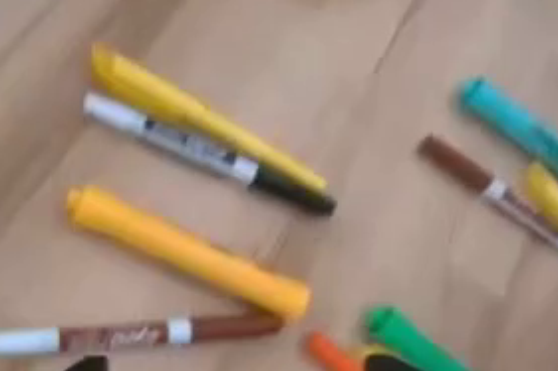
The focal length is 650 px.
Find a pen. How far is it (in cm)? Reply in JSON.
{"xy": [110, 112], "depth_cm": 30.4}
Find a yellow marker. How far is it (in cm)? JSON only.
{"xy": [102, 213], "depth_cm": 28.5}
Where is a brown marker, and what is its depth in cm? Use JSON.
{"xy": [189, 330], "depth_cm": 29.1}
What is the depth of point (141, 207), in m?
0.306
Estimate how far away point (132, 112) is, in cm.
30.7
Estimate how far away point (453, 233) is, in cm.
36.9
